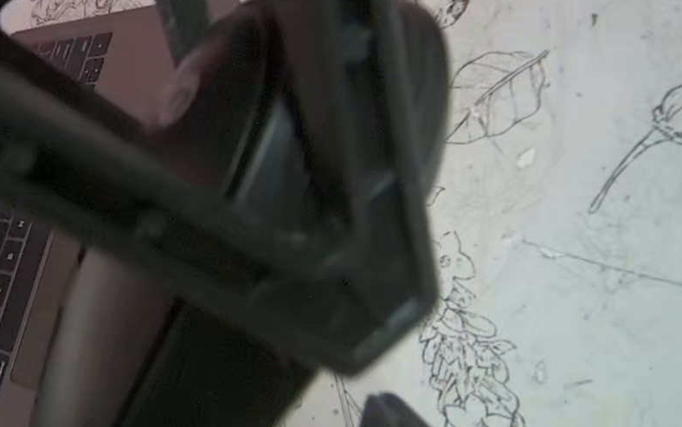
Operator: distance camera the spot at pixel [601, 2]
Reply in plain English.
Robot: I'd estimate 27.1 centimetres.
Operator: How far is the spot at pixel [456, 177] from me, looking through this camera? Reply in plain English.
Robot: About 26.6 centimetres.
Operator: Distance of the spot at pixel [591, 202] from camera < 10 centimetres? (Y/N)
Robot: N
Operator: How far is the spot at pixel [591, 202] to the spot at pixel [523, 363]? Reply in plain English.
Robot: It comes to 5.8 centimetres.
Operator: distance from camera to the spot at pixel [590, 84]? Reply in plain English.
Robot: The camera is 26.2 centimetres from the spot at pixel [590, 84].
